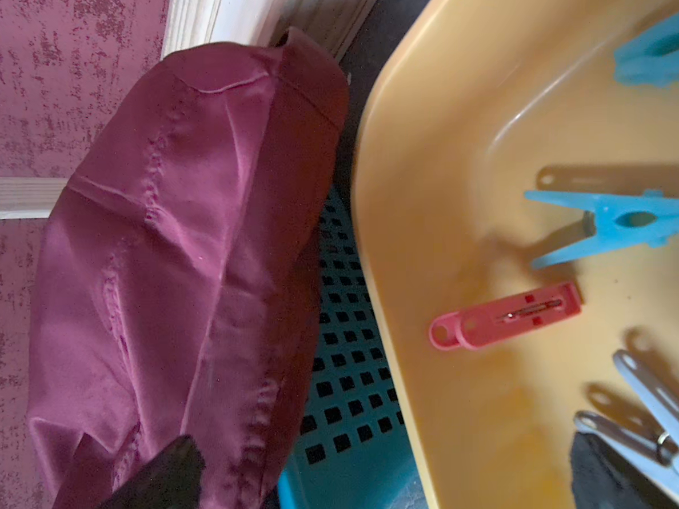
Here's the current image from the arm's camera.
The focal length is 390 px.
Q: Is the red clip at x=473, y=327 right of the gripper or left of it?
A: right
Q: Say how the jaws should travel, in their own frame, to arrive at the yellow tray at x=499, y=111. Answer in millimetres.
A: right 47mm, then up 62mm, then forward 102mm
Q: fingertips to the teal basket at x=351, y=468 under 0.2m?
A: yes
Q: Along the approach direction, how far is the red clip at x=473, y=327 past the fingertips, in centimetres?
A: 3.8cm
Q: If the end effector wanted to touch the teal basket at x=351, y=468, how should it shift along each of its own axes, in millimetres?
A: left 13mm, then down 56mm, then forward 37mm
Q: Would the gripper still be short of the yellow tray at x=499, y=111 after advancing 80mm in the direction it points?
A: yes
